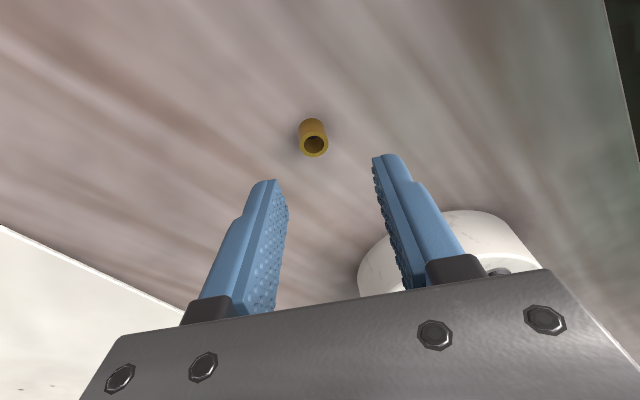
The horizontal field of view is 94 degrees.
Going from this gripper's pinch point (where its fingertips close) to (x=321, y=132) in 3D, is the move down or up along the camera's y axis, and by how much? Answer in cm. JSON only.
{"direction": "up", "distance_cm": 3.1}

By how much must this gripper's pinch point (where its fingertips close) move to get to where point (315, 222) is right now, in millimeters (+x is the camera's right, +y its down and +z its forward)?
(-7, 22, 106)

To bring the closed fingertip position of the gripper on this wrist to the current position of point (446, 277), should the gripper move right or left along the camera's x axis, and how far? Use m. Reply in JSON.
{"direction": "right", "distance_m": 0.021}

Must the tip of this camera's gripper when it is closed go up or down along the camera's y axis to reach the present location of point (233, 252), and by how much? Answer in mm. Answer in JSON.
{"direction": "down", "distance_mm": 19}

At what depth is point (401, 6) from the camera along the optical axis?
14.0 cm

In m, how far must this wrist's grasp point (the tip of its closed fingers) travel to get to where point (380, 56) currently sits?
0.080

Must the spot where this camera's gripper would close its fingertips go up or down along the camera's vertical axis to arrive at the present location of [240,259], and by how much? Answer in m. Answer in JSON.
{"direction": "down", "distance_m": 0.021}

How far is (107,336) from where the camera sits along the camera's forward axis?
291mm

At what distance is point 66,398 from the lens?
0.373m

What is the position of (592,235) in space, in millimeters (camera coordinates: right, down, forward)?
(250, 33, 277)

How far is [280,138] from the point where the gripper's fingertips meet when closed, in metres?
0.070

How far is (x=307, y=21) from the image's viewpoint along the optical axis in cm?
14.0

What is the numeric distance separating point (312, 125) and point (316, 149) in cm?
1.4

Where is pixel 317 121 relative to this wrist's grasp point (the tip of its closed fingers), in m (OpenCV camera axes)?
(-0.005, -0.039, 0.049)

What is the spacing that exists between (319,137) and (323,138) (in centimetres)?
1.5

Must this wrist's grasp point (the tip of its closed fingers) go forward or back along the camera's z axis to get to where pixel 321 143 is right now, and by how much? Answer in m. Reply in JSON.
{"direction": "forward", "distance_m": 0.050}

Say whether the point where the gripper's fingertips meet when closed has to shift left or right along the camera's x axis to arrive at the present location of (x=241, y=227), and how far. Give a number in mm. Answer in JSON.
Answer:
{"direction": "left", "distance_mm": 27}

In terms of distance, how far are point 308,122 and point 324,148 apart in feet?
0.056

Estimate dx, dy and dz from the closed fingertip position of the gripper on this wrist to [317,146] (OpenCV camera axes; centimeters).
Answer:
(-0.5, -2.5, 5.2)

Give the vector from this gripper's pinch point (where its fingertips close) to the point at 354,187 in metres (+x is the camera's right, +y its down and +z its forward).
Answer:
(0.021, -0.003, 0.088)
